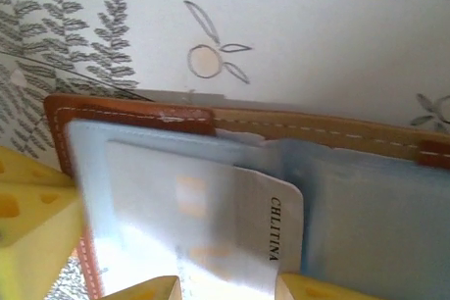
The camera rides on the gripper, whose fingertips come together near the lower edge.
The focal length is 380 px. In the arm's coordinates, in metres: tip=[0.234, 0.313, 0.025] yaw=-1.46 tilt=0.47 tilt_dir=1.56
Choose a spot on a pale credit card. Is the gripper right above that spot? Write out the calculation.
Pale credit card: pixel (205, 206)
Going straight down, the gripper lands at: (241, 276)
Error right in the picture ≈ -0.010 m
Error up in the picture ≈ 0.018 m
Picture right, in the arm's axes = (cos(yaw), sin(yaw)) = (cos(-1.46), sin(-1.46)) = (0.111, -0.994)
Picture up, in the arm's axes = (-sin(yaw), cos(yaw)) = (0.994, 0.111)
Move = error right · picture right + error up · picture up = -0.010 · (0.111, -0.994) + 0.018 · (0.994, 0.111) = (0.017, 0.012) m
New position = tip + move = (0.234, 0.313) + (0.017, 0.012) = (0.251, 0.325) m
Distance to move = √(0.017² + 0.012²) = 0.021 m
Lined up (within 0.02 m)? 0.021 ≥ 0.02, so no
